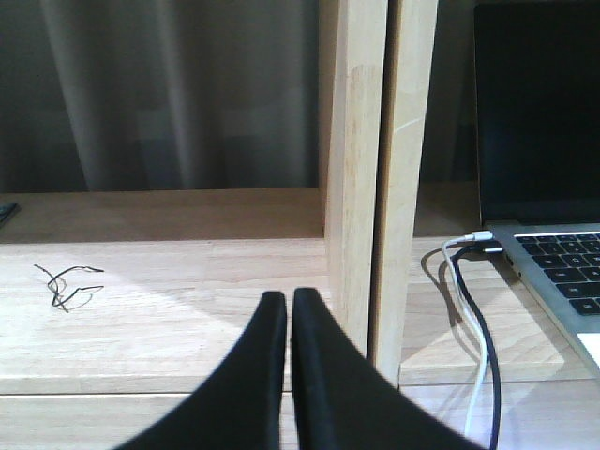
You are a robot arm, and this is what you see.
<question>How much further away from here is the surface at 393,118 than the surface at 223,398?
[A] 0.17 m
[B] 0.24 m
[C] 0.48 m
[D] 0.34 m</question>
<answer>[A]</answer>
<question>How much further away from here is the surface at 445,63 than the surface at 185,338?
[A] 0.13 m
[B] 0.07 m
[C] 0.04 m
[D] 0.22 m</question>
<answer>[D]</answer>
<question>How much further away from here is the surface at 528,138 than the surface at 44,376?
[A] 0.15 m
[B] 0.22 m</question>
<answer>[A]</answer>
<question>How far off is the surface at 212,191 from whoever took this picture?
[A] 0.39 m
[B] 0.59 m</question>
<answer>[B]</answer>
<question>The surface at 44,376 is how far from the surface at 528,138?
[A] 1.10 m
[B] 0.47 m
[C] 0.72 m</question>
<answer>[B]</answer>
